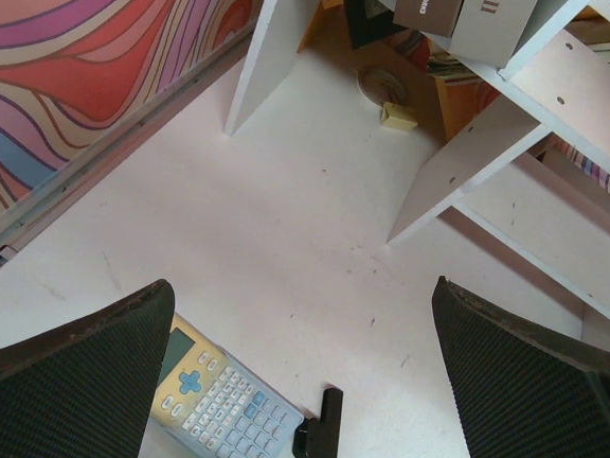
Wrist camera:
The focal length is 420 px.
Input: Distance of the spot at (579, 278) from the lens? [millimetres]
Output: 443 mm
Input: How far away does the spot at (478, 82) sit from the point where this was shot? [millimetres]
Output: 549 mm
Input: I need to know: is the spot at (194, 62) over 370 mm from the camera?
Output: yes
Input: Can you estimate how far the spot at (579, 278) is from the spot at (267, 432)? [millimetres]
Output: 363 mm
Input: Guess how far the spot at (63, 304) is from the lens. [millimetres]
Output: 364 mm
